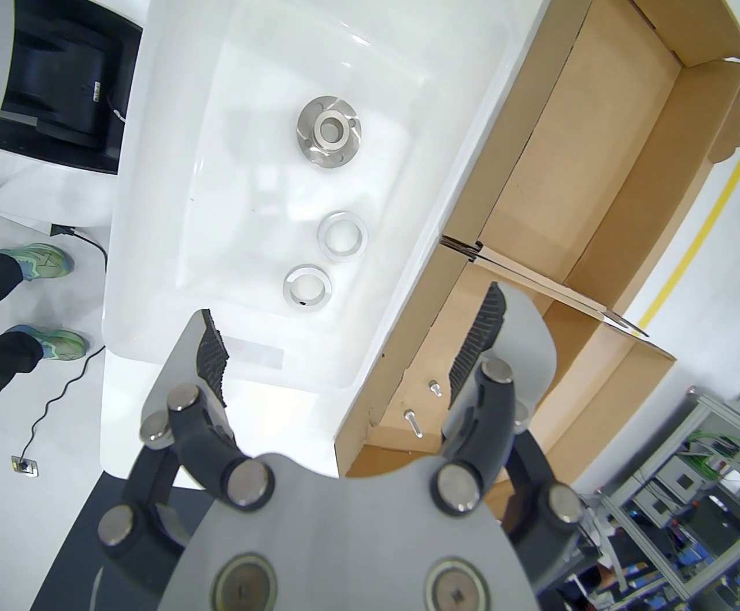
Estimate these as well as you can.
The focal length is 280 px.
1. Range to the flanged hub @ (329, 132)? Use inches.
Roughly 8.9 inches from the viewpoint.
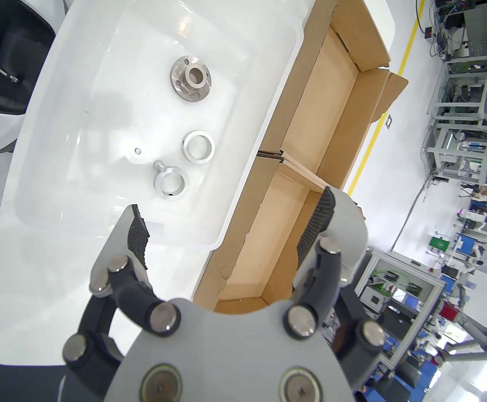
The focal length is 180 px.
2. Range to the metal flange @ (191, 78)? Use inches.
Roughly 9.2 inches from the viewpoint.
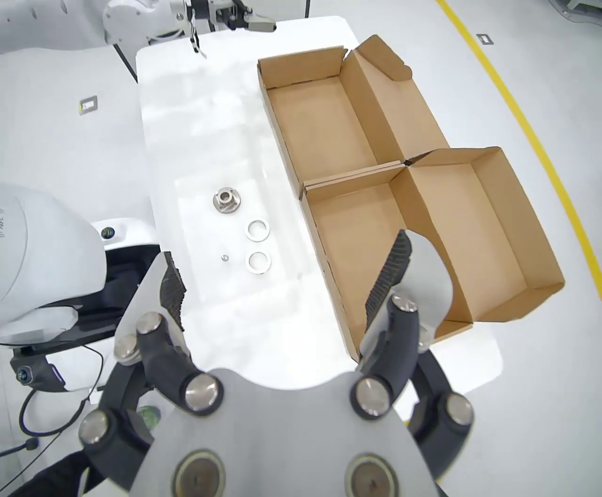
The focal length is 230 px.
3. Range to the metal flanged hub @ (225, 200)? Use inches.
Roughly 18.0 inches from the viewpoint.
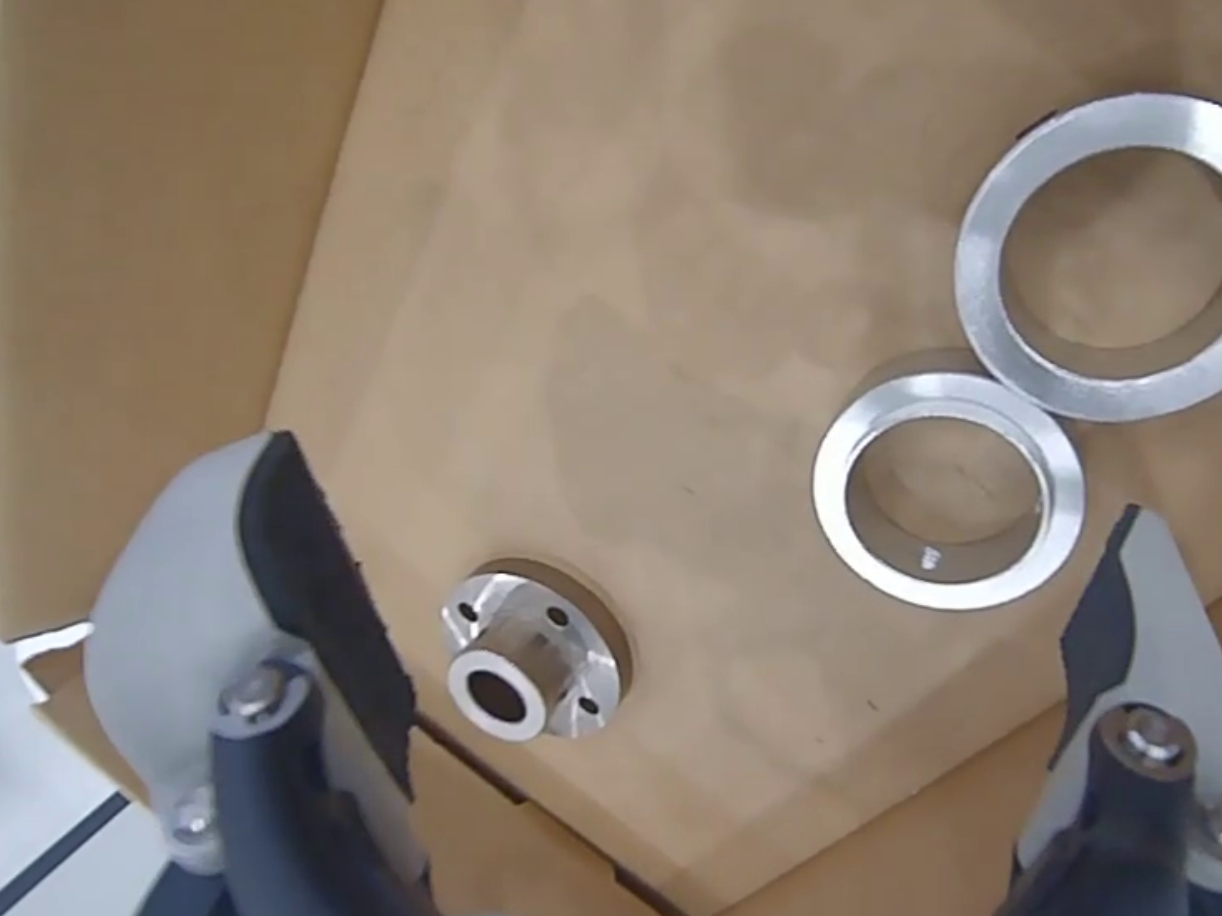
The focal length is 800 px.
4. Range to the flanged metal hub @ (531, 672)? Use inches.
Roughly 7.9 inches from the viewpoint.
